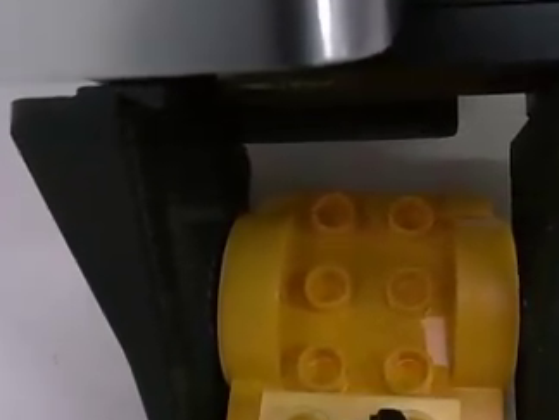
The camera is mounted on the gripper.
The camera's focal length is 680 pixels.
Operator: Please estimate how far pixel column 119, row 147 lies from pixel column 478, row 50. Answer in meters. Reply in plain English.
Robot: Straight-line distance, pixel column 119, row 147 to pixel column 478, row 50: 0.052 m.
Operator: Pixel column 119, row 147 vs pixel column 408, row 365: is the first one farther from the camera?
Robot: No
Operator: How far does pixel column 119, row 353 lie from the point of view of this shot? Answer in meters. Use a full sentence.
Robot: The z-distance from the camera to pixel column 119, row 353 is 0.154 m.
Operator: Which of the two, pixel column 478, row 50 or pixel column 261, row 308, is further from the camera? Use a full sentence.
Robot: Between pixel column 478, row 50 and pixel column 261, row 308, the more distant from the lens is pixel column 261, row 308.
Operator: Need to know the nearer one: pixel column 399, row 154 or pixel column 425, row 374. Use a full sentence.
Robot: For pixel column 399, row 154 versus pixel column 425, row 374, closer to the camera is pixel column 425, row 374.
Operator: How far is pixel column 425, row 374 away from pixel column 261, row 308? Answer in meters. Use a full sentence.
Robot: The 3D distance between pixel column 425, row 374 and pixel column 261, row 308 comes to 0.032 m.
